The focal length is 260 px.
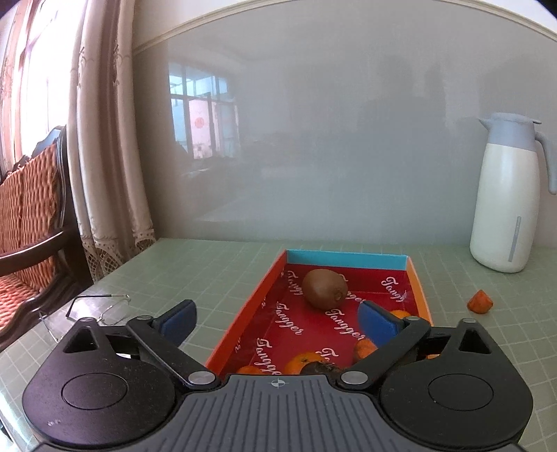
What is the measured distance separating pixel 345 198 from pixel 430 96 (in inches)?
10.48

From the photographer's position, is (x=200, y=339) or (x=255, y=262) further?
(x=255, y=262)

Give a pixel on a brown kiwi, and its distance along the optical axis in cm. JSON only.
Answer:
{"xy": [324, 289], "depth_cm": 28.8}

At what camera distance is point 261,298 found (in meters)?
0.266

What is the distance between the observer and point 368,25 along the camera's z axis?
34.5 centimetres

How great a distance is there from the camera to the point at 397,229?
47.3 centimetres

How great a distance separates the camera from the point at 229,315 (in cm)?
30.8

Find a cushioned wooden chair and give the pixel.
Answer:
(31, 222)

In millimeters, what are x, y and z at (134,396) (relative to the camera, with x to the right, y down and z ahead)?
(-35, 38, 48)

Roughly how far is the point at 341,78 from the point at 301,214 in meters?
0.283

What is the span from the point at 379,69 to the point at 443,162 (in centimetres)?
20.9

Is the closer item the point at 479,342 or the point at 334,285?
the point at 479,342

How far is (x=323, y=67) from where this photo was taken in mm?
406

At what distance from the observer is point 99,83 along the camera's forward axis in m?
0.431

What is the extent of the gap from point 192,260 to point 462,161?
54.7 cm

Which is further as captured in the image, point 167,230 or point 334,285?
point 167,230

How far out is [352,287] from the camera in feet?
1.088

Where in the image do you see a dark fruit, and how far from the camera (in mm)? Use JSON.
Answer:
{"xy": [319, 368], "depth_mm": 158}

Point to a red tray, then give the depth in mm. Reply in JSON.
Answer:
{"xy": [258, 306], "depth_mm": 258}

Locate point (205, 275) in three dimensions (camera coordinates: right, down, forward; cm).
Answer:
(-11.9, 5.7, 40.9)

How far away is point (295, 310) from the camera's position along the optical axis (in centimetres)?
30.8
